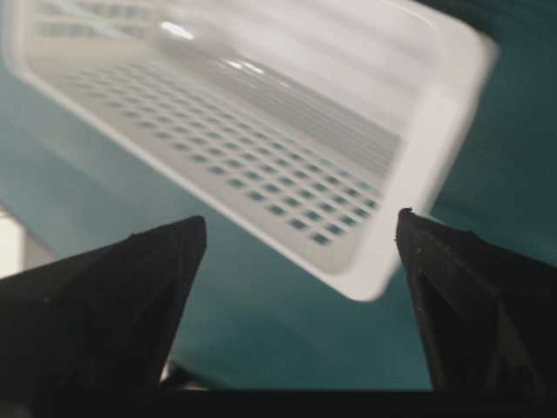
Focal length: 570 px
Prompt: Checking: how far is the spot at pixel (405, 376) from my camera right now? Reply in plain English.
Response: I'd estimate 42.0 centimetres.

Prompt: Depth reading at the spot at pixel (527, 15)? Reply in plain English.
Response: The camera is 31.0 centimetres from the spot at pixel (527, 15).

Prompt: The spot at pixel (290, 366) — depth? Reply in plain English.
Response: Roughly 48.6 centimetres.

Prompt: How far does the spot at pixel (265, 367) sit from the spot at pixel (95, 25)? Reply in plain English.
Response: It's about 31.5 centimetres.

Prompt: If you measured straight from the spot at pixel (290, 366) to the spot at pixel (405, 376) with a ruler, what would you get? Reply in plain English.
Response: Around 10.7 centimetres, point to point.

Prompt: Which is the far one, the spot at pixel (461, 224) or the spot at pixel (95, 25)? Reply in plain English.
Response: It's the spot at pixel (95, 25).

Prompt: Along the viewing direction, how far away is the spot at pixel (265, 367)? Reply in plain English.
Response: Depth: 50.4 centimetres.

